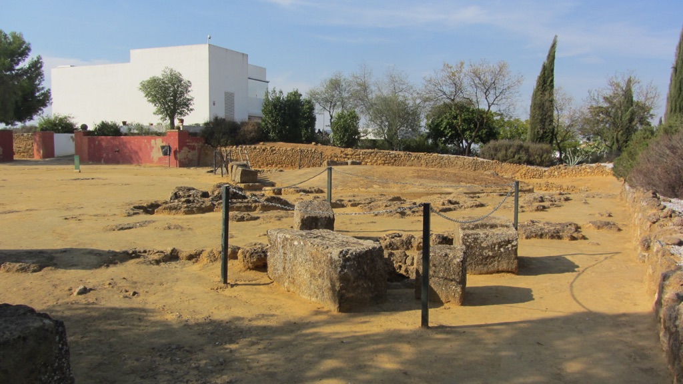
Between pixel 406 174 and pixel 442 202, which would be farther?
pixel 406 174

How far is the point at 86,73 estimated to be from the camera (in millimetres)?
47125

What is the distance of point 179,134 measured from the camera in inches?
1180

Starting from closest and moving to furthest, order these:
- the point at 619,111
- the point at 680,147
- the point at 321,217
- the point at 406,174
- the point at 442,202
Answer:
the point at 321,217 → the point at 680,147 → the point at 442,202 → the point at 406,174 → the point at 619,111

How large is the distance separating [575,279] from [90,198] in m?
12.9

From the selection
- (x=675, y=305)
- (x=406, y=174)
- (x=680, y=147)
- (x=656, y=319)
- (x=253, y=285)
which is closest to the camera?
(x=675, y=305)

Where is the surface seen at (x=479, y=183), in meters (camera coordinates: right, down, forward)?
(6.28, -0.41, 23.30)

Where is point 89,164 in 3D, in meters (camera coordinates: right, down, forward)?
(-15.55, -1.71, 31.55)

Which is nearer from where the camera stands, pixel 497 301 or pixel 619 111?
pixel 497 301

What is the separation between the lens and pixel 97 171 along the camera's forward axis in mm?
25484

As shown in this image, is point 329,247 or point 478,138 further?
point 478,138

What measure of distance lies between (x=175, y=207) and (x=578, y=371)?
31.7 ft

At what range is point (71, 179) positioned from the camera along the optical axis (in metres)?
20.6

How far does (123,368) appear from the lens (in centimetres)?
399

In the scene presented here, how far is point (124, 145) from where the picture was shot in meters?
32.1

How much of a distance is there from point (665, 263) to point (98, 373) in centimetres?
564

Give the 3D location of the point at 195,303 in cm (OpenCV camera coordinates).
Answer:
(-160, 122, 561)

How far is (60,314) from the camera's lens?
16.6ft

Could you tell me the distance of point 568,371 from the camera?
4.16 meters

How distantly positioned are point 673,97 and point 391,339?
25.0 m

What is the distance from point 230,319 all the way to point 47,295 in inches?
83.7

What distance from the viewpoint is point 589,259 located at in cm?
802

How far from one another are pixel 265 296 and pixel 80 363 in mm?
2209
